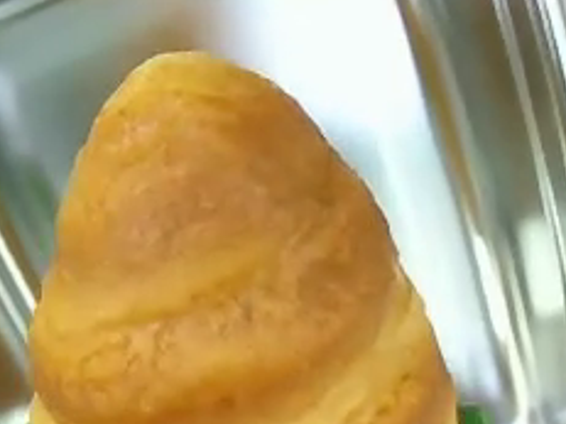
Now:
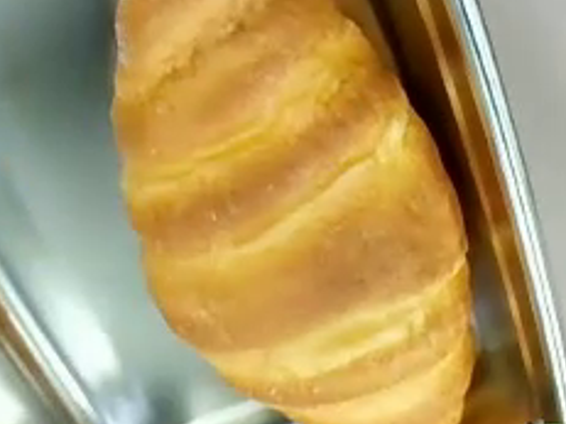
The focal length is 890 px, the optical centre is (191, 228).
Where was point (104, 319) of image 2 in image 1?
hidden
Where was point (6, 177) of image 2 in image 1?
hidden
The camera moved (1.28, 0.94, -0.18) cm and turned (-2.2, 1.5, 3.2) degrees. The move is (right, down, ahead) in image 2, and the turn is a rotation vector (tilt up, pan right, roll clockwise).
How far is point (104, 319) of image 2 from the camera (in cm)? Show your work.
Match in image 1: hidden, so can't triangulate
Estimated depth: about 22.4 cm
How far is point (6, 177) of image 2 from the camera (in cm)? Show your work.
Match in image 1: hidden, so can't triangulate
Estimated depth: about 20.4 cm
